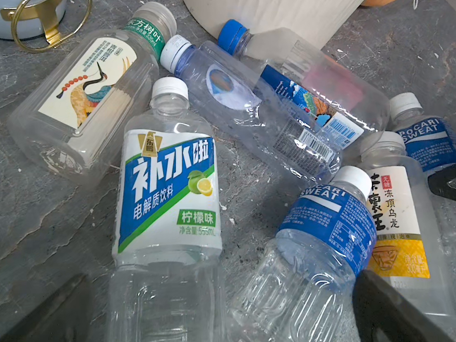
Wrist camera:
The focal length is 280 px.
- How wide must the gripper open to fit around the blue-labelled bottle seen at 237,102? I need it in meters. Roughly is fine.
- Approx. 0.05 m
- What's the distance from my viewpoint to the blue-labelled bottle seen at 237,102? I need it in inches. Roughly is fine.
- Approx. 9 in
